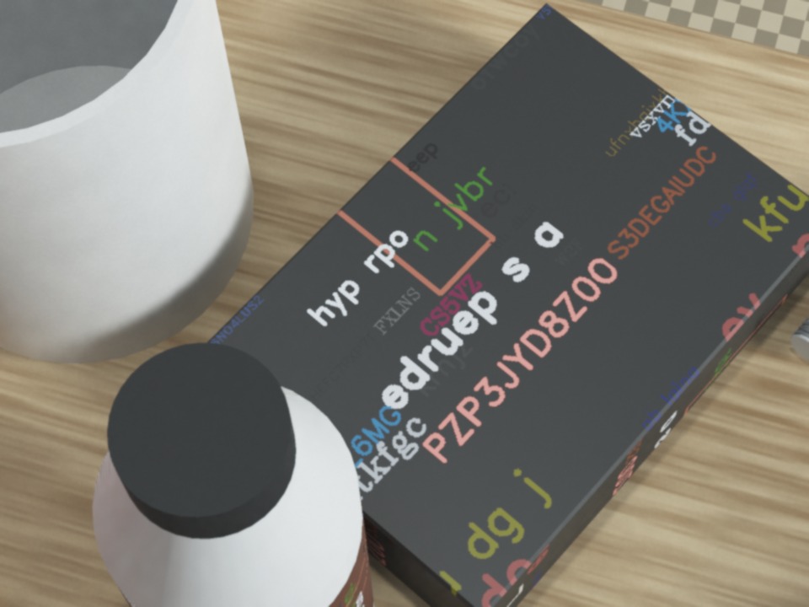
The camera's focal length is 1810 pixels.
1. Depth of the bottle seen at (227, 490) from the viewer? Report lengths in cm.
29.0 centimetres
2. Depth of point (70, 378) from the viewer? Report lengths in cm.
44.3 centimetres
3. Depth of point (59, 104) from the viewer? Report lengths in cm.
46.9 centimetres
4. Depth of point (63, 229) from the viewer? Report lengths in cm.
37.8 centimetres
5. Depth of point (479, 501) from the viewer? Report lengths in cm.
39.7 centimetres
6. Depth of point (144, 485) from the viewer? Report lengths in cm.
29.1 centimetres
